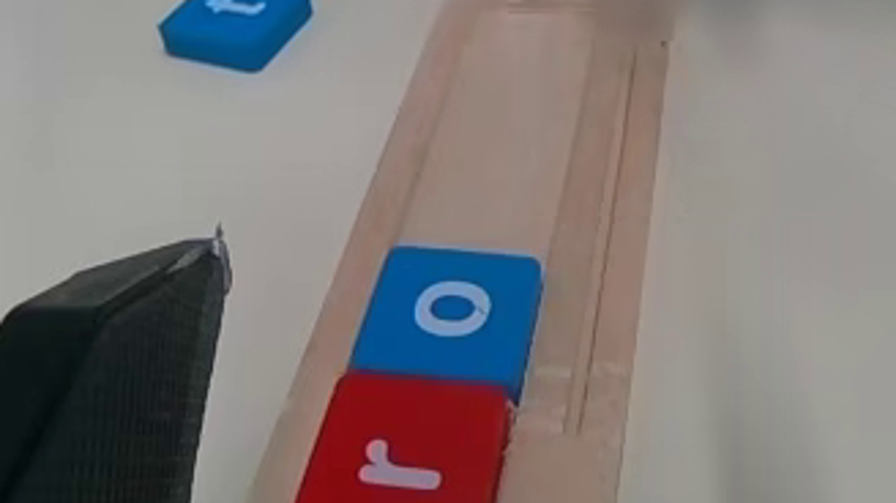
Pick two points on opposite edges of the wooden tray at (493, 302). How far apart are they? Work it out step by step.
Real span ≈ 6.6 cm
Endpoints: (335, 284), (637, 320)
Span in pixels = √((637 − 335)² + (320 − 284)²) = 304 px
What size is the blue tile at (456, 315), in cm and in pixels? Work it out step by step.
Real span ≈ 3.4 cm
Endpoints: (373, 298), (530, 331)
Span in pixels = √((530 − 373)² + (331 − 298)²) = 160 px
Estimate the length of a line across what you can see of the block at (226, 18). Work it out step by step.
Real span ≈ 3.7 cm
Endpoints: (176, 9), (297, 31)
Span in pixels = √((297 − 176)² + (31 − 9)²) = 123 px
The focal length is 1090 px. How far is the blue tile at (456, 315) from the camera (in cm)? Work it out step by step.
Depth = focal length × real span / span in pixels = 1090 × 3.4 / 160 = 23.2 cm
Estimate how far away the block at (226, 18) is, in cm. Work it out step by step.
Depth = focal length × real span / span in pixels = 1090 × 3.7 / 123 = 32.8 cm
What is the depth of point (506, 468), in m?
0.199
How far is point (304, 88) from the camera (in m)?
0.297
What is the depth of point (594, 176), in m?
0.259
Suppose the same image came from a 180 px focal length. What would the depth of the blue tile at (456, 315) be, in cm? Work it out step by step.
Depth = focal length × real span / span in pixels = 180 × 3.4 / 160 = 3.8 cm
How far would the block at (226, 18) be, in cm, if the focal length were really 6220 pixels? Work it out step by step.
Depth = focal length × real span / span in pixels = 6220 × 3.7 / 123 = 187.1 cm
